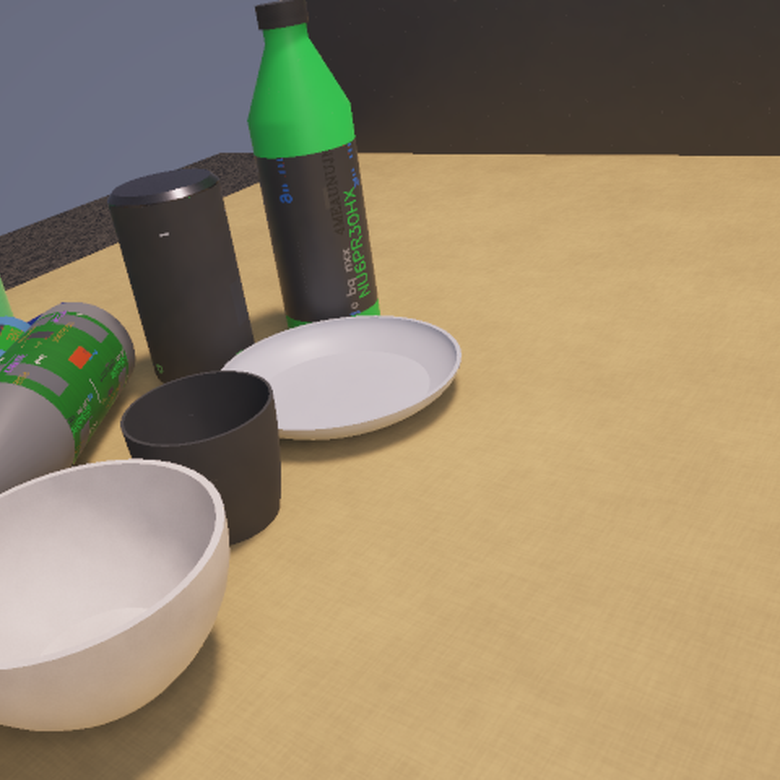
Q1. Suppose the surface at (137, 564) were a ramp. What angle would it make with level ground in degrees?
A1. 51 deg

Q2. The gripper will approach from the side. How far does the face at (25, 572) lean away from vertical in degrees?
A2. 29 deg

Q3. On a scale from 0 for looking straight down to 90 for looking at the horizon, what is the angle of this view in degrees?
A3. 63 deg

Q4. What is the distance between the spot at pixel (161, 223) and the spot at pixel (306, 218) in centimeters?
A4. 9.2 centimeters

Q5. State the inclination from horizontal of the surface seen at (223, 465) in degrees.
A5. 86 deg

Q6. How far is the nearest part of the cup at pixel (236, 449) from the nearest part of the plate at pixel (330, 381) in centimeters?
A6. 1.8 centimeters

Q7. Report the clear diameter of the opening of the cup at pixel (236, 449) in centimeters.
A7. 6.5 centimeters

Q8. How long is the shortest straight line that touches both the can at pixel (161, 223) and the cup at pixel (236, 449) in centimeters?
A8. 10.5 centimeters

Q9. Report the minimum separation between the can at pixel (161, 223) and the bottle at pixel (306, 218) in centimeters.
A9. 2.9 centimeters

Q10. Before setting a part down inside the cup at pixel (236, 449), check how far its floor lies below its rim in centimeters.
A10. 5.5 centimeters

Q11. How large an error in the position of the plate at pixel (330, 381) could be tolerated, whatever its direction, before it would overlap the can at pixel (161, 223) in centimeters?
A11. 0.5 centimeters

